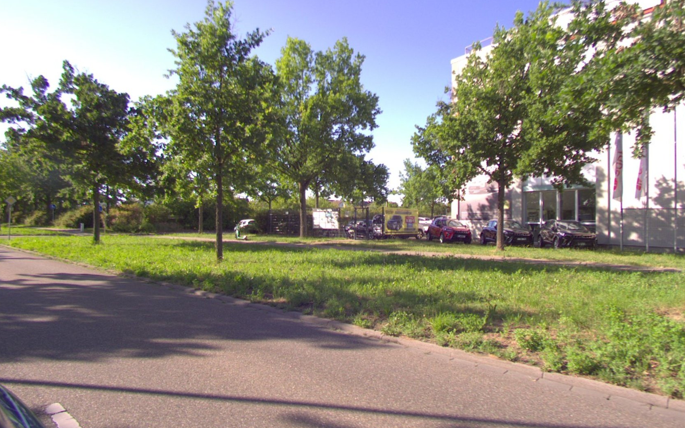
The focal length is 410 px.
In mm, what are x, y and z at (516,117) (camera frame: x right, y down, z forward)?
(7096, -3818, 16555)

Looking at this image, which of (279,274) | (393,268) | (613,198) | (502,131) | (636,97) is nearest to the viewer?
(636,97)

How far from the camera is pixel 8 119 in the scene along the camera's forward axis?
61.0 feet

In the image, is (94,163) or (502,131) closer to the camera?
(502,131)

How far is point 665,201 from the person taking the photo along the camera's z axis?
20.0 meters

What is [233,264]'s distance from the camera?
13960mm

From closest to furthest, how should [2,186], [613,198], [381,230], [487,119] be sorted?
[487,119] → [613,198] → [381,230] → [2,186]

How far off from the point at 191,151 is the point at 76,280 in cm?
480

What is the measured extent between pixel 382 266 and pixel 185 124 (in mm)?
7121

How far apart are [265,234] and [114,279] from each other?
71.1ft

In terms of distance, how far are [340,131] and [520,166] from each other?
1267 centimetres

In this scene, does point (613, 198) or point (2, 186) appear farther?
point (2, 186)

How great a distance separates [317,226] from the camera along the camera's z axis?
29164 mm

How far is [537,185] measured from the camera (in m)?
25.4

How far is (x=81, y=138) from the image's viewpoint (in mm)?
20445

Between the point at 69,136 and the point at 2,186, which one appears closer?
the point at 69,136

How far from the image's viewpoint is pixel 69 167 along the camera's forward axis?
21367 mm

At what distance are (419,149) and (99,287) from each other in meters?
13.9

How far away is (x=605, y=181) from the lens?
2203 cm

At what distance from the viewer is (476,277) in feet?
33.0

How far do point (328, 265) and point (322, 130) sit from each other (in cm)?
1201

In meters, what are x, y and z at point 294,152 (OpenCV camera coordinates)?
(-2.86, -3.58, 24.26)

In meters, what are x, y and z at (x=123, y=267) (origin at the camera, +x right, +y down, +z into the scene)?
(-6.85, 1.63, 12.80)
